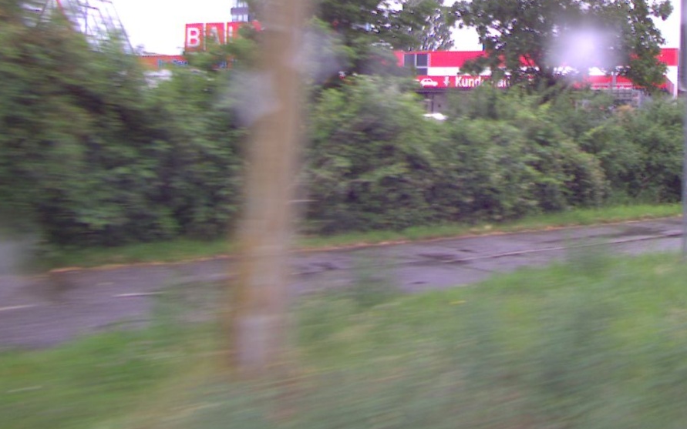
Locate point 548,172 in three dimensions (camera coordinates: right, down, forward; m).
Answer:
(4.07, -0.78, 14.75)

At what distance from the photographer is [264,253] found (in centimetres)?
1050

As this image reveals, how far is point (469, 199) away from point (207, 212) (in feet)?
14.9

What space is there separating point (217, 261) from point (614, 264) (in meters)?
4.77

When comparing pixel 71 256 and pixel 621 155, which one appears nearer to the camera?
pixel 71 256

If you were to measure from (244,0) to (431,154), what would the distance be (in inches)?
377

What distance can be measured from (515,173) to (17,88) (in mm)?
8407

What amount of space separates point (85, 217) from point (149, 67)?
3025mm

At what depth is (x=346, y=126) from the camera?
1252cm

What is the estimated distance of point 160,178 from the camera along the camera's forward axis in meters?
11.4

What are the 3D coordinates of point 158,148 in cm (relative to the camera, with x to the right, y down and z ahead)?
(-234, -85, 1036)

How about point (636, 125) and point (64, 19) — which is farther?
point (636, 125)

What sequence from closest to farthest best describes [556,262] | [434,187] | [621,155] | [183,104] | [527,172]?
[556,262] < [183,104] < [434,187] < [527,172] < [621,155]

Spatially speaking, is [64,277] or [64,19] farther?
[64,19]

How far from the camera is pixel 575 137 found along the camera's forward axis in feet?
54.9

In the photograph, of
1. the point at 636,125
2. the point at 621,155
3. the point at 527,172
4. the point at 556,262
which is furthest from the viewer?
the point at 636,125

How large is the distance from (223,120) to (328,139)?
1.97 meters

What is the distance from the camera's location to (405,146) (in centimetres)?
1262

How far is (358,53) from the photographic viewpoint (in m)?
18.5

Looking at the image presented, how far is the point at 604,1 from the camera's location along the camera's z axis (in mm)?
22044

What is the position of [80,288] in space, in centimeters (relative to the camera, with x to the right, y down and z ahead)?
(-252, 68, 804)

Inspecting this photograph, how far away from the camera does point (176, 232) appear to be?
1073 cm

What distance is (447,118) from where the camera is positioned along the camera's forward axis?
14274mm
